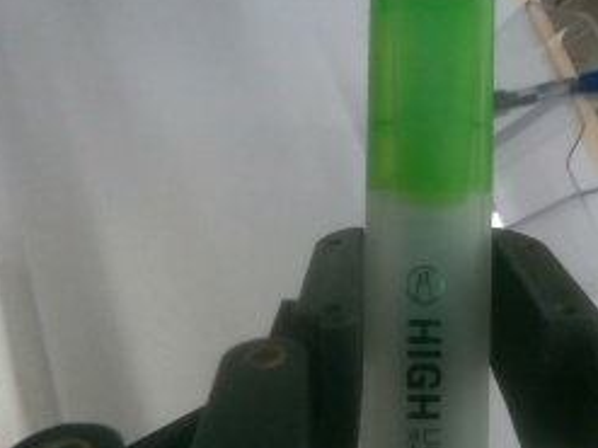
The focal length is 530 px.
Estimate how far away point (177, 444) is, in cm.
6.4
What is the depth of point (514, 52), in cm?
23.2
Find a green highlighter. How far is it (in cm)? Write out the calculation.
Location: (429, 245)
Edge pixels: (367, 250), (490, 253)
Apparent size = √((490 − 367)² + (253 − 250)²) = 123 px
Actual size ≈ 1.9 cm
Distance = focal length × actual size ÷ apparent size = 530 × 1.9 ÷ 123 = 8.2 cm
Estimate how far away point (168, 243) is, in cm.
20.1
